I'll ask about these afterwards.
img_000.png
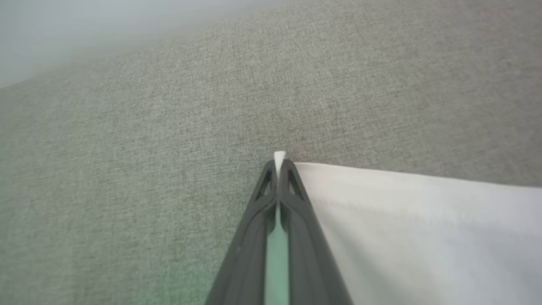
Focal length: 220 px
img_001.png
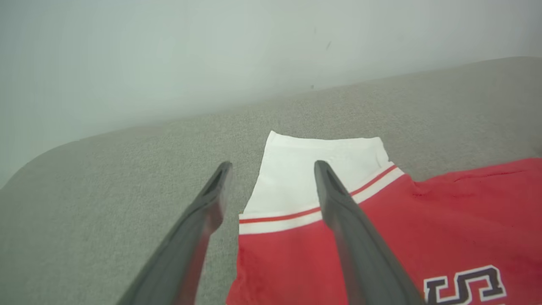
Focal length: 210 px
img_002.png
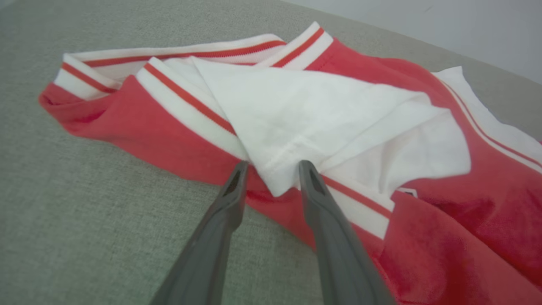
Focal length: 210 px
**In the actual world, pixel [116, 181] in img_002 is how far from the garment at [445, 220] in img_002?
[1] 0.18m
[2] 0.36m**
[1]

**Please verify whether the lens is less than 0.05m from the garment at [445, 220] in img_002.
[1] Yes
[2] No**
[2]

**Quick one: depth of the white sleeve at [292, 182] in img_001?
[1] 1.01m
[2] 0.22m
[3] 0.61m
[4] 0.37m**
[2]

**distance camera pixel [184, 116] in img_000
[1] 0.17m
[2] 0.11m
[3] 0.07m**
[2]

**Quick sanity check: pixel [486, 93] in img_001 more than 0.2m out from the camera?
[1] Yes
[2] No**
[1]

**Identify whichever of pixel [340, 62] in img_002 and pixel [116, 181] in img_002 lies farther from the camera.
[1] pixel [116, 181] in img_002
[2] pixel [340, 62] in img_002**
[2]

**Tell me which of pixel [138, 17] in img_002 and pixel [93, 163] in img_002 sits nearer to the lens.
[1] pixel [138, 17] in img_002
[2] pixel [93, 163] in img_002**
[2]

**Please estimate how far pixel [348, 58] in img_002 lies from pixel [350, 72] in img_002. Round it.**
0.01m

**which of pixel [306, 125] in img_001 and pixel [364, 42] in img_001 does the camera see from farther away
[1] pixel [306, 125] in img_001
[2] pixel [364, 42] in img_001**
[2]

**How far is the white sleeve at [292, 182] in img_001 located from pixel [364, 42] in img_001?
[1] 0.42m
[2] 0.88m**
[1]

